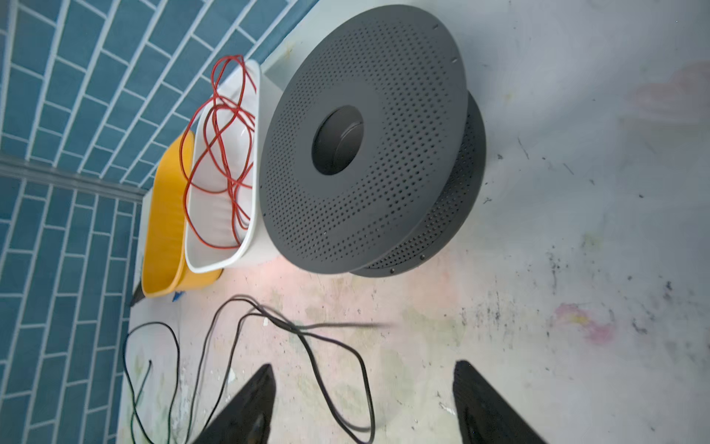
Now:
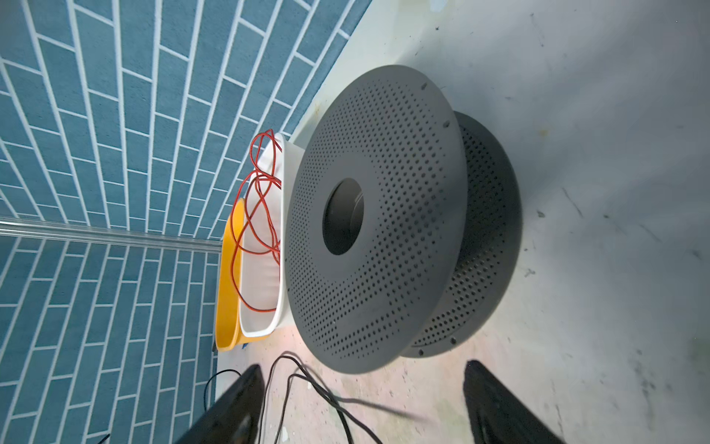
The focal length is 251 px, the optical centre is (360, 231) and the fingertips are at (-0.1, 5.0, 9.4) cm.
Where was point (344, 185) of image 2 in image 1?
[336, 115]
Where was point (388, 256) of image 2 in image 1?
[390, 168]
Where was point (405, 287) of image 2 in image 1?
[406, 190]
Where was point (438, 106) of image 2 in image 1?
[448, 44]
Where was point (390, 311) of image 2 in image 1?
[389, 212]
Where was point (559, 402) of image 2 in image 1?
[498, 289]
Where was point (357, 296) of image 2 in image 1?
[354, 206]
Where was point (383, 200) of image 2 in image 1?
[387, 121]
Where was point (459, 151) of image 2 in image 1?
[464, 82]
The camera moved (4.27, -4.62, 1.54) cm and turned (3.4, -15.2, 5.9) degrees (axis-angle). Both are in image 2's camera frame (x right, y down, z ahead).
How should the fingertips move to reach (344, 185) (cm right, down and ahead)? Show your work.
Match in image 1: (336, 115)
Lens distortion: small, but non-square pixels can throw off triangulation
Estimated depth ≈ 20.3 cm
Right of the camera ≈ -1.4 cm
Down from the camera ≈ -3.5 cm
From the fingertips = (right, down, depth) - fingertips = (-1.4, -3.5, 20.3) - (-0.1, 5.0, 9.4) = (-1.3, -8.5, 10.9) cm
Would closing now pinch that exact spot? no
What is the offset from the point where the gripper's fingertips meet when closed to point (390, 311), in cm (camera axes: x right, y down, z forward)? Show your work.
Match in image 1: (389, 212)
Lens distortion: small
Without the rotation = (389, 212) rotated by (-3.4, 15.2, -5.9) degrees = (458, 220)
Disparity in y = 220 - 311 = -91 px
Pixels from centre = 220 - 231 = -11 px
Depth = (focal length × move down - pixels from centre × move ahead) / disparity = (251 × (-4.62) - (-11) × 1.54) / (-91) = (-1159.62 - (-16.94)) / (-91) = -1142.68 / (-91) = 12.6 cm
Right of the camera ≈ 1.5 cm
Down from the camera ≈ 3.7 cm
From the fingertips = (right, down, depth) - fingertips = (1.5, 3.7, 12.6) - (-0.1, 5.0, 9.4) = (1.6, -1.3, 3.2) cm
Would closing now pinch that exact spot? no
